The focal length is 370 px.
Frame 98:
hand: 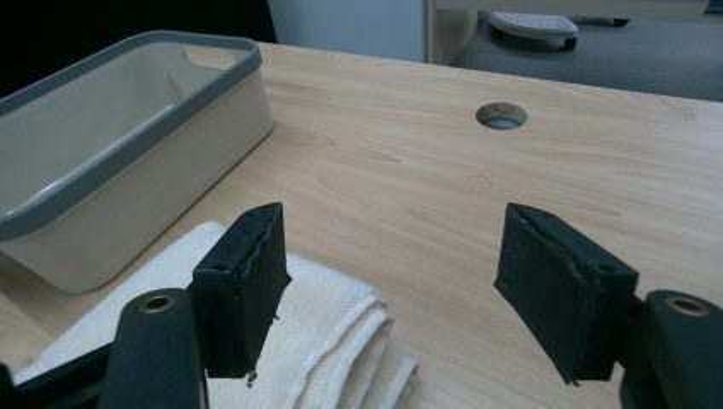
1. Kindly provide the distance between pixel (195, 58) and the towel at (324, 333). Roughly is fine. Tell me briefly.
Close to 37 centimeters.
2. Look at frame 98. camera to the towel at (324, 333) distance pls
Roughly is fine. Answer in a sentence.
It's roughly 17 centimeters from the lens.
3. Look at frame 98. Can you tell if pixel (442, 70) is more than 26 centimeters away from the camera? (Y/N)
Y
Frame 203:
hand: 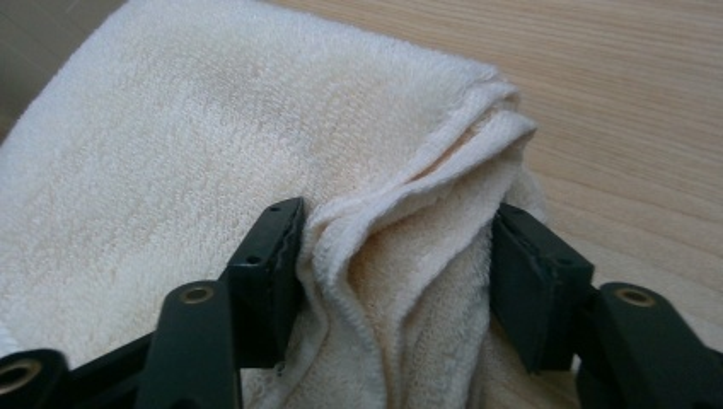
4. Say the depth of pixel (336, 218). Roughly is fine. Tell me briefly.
Roughly 9 centimeters from the viewpoint.
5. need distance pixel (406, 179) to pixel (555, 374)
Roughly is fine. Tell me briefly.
Around 5 centimeters, point to point.
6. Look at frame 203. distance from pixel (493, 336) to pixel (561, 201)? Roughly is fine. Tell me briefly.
approx 5 centimeters
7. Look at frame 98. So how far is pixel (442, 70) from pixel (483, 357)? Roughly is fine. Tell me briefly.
Around 35 centimeters, point to point.
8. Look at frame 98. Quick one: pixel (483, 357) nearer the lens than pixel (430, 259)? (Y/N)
Y
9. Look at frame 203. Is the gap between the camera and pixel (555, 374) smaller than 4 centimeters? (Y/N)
N
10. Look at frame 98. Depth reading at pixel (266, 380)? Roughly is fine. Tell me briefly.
Roughly 17 centimeters from the viewpoint.
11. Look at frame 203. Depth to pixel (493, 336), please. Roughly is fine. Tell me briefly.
9 centimeters, roughly.
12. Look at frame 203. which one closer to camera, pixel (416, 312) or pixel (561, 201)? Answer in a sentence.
Pretty sure it's pixel (416, 312).
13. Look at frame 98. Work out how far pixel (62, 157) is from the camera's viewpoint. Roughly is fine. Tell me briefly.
Roughly 38 centimeters from the viewpoint.
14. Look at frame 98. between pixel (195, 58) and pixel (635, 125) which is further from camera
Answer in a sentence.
Pixel (195, 58) lies farther out.
